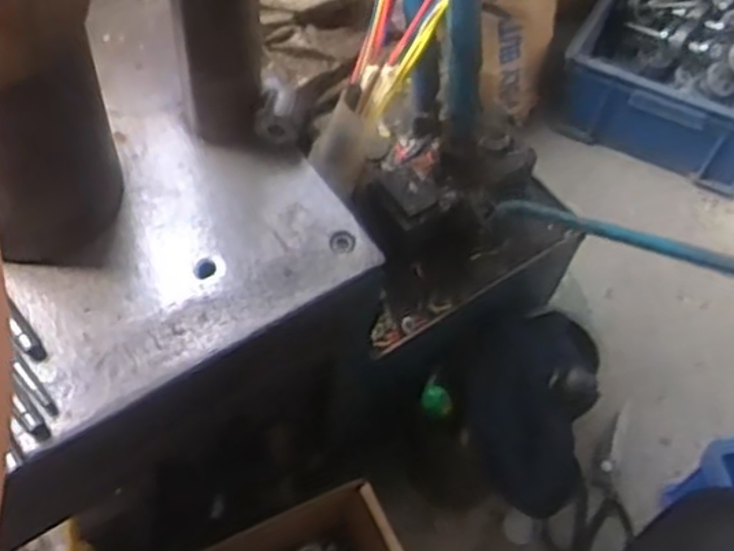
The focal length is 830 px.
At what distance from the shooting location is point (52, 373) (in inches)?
21.59

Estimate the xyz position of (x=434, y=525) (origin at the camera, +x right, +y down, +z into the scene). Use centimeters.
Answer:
(7.0, 27.6, 95.9)

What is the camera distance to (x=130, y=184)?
2.090 feet

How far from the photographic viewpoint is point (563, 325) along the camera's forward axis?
0.89 metres

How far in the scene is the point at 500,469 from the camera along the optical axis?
0.81 m

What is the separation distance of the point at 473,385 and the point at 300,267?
0.894 ft

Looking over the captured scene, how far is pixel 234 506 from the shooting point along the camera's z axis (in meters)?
0.90

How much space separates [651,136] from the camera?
121.0 cm

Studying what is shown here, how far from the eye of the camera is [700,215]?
1.22 metres

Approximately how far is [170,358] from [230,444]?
0.35 metres

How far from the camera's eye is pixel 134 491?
2.651ft

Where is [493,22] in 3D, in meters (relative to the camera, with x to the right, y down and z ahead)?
(0.166, -0.343, 1.121)

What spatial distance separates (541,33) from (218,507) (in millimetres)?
764

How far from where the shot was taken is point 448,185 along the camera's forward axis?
0.77 metres

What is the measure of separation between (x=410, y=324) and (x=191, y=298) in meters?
0.27

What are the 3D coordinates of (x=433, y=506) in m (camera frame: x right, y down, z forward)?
(0.070, 0.257, 0.967)
